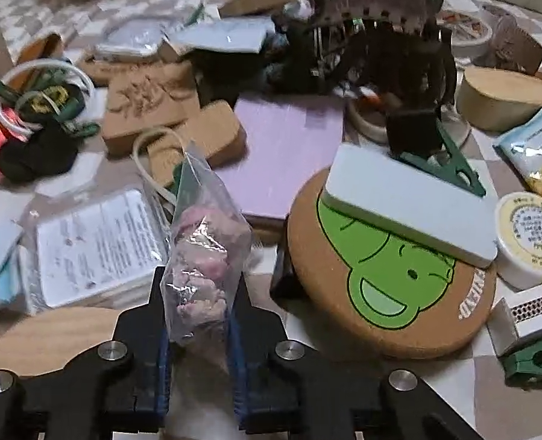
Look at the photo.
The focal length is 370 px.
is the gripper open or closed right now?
it looks mostly closed, with the fingers pinched around something.
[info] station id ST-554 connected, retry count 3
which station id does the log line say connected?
the station id that connected is ST-554.
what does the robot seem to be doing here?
it seems to be picking up or moving a small clear plastic bag with pink things inside, over a cluttered table.
Straight-line distance, point (x=336, y=6) to the green frog cork coaster @ (x=395, y=276)? No need to be exact. Reply in plain English.
I get 140 millimeters.
Could you tell me how far apart point (x=427, y=425) and point (x=157, y=156) really are? No need to be exact. Reply in plain English.
About 180 millimeters.
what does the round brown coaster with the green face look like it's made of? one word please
cork
